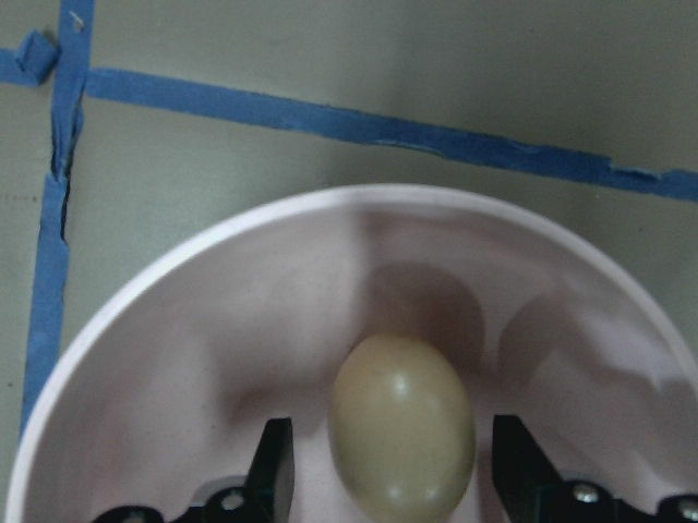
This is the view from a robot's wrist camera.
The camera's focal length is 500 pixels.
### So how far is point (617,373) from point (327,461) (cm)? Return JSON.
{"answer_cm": 9.2}

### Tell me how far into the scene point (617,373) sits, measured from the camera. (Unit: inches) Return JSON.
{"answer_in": 5.3}

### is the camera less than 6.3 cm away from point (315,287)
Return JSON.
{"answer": false}

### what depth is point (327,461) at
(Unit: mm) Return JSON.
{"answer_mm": 166}

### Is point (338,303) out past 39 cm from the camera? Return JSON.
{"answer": false}

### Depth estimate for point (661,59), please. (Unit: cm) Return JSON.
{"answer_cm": 16.5}

